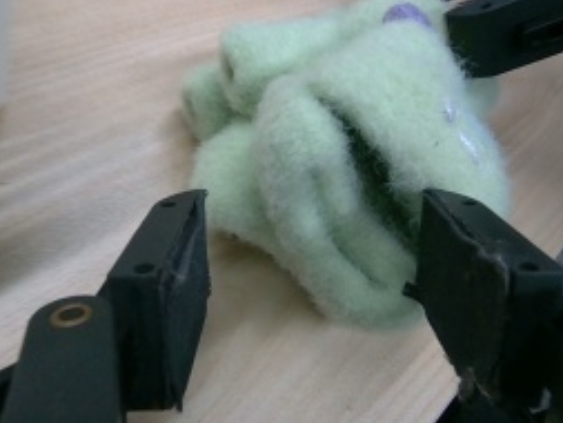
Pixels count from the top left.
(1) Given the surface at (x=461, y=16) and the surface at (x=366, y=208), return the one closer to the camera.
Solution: the surface at (x=366, y=208)
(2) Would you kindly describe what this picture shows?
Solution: A soft, fuzzy, pale green fabric item with a small purple patch lies crumpled on a light wood-grain surface, with black gripper parts around it.
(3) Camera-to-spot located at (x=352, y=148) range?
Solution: about 4.4 in
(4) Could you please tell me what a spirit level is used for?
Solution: A spirit level is used to check whether a surface is perfectly horizontal or vertical.
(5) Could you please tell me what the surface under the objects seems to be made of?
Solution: It seems to be made of light-coloured wood or a wood-look material.
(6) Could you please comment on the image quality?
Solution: The image is somewhat soft and grainy, with fairly even, muted lighting.
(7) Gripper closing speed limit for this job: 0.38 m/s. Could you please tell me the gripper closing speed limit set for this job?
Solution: The gripper closing speed limit is 0.38 m/s.
